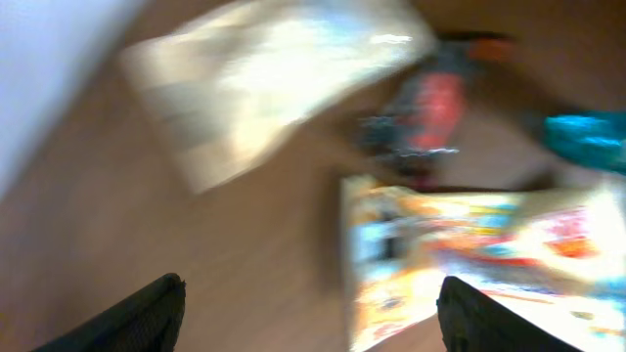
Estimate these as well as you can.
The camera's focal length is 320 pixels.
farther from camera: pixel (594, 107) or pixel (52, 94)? pixel (52, 94)
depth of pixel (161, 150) 0.345m
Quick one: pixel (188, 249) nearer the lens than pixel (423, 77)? no
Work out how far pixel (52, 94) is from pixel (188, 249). 0.227m
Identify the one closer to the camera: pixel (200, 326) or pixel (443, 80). pixel (443, 80)
